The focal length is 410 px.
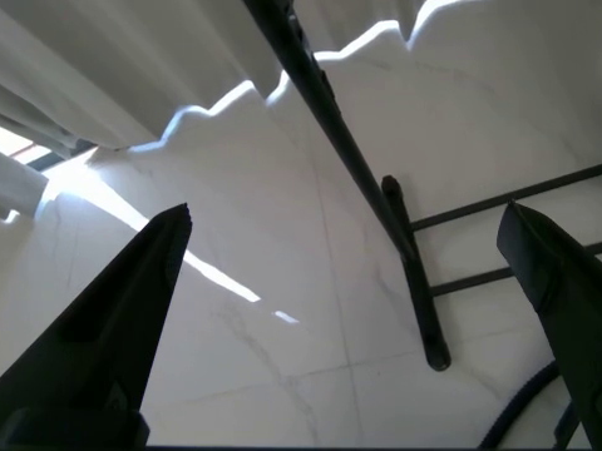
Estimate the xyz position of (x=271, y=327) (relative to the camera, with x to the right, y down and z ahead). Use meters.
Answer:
(-0.064, 0.224, 0.894)

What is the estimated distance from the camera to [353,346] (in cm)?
80.5

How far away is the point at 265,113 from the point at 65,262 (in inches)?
29.95

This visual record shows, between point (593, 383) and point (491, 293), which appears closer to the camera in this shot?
point (593, 383)

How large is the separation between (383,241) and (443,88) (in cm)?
41.2

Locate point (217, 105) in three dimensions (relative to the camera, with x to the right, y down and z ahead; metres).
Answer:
(-0.257, -0.370, 1.267)

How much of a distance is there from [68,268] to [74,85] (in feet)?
1.755

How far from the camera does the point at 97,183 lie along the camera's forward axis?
1352 mm

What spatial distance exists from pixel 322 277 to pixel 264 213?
245 millimetres

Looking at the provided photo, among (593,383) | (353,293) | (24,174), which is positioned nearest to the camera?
(593,383)

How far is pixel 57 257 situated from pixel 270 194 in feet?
2.448

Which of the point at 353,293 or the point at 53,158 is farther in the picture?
the point at 53,158

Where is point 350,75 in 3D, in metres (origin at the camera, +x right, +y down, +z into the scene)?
(0.135, -0.406, 1.103)

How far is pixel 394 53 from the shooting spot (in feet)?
3.520

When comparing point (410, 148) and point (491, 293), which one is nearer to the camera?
point (491, 293)

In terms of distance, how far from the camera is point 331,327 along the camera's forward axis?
32.97 inches

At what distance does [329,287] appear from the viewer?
877 millimetres

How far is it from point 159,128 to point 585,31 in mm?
1155

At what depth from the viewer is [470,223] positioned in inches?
31.72

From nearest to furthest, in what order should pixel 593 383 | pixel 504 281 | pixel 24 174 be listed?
pixel 593 383 < pixel 504 281 < pixel 24 174

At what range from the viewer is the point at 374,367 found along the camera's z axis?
0.771 metres

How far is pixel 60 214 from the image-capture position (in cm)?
136.2

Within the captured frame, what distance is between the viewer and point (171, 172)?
123.5 centimetres
